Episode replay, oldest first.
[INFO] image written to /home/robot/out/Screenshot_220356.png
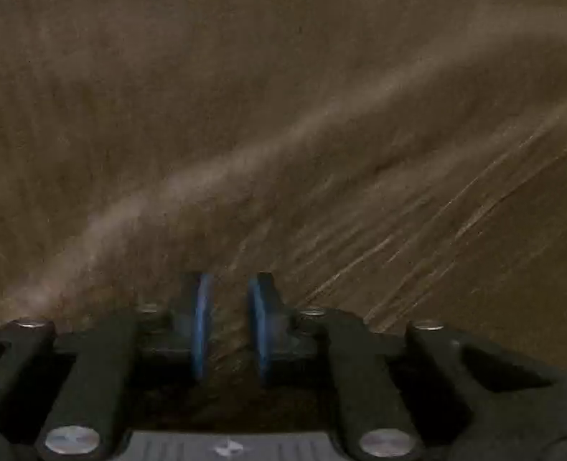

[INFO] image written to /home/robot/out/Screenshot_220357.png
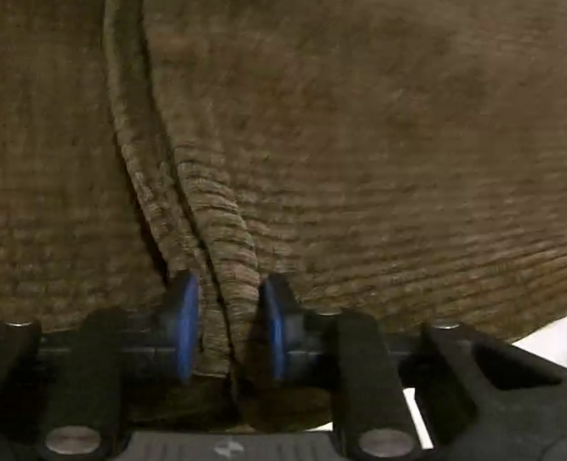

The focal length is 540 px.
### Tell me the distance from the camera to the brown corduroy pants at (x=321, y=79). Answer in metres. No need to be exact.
0.20 m.

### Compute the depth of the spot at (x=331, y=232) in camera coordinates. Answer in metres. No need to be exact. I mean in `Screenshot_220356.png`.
0.22 m.

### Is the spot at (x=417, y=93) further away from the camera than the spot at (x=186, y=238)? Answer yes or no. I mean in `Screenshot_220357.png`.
Yes.

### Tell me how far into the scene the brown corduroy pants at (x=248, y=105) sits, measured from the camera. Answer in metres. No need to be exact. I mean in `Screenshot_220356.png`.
0.23 m.

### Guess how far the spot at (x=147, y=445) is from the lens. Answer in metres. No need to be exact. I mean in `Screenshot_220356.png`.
0.06 m.

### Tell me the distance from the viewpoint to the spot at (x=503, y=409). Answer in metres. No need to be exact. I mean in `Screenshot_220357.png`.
0.07 m.

